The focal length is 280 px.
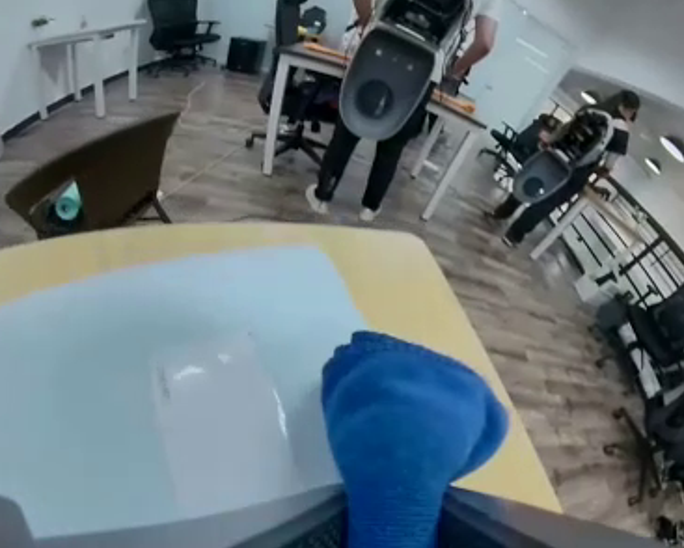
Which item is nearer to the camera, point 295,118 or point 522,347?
point 522,347

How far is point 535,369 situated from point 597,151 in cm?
166.5

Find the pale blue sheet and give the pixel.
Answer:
[82,390]

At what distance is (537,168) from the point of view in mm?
1862

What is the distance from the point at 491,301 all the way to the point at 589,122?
1.53 m

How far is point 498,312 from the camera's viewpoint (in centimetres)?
156.1

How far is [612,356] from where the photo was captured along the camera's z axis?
1.52 meters

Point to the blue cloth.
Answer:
(394, 483)

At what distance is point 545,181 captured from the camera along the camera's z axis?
1.83 metres

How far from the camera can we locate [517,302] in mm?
1699

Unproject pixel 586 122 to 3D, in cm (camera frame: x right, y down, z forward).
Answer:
(163.5, -121.7, 151.2)

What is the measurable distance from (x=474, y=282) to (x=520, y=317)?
1.315 feet

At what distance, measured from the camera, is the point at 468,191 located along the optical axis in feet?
9.50

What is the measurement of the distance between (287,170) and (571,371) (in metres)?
2.37

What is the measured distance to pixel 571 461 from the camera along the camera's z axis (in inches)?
35.53

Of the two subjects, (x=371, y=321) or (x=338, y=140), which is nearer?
(x=371, y=321)

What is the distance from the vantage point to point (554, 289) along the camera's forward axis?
2.01m

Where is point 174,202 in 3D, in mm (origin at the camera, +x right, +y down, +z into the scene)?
(-914, -415, 1513)

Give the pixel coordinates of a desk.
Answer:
[319, 60]

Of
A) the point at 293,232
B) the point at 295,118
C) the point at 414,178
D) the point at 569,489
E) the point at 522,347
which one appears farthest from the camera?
the point at 414,178
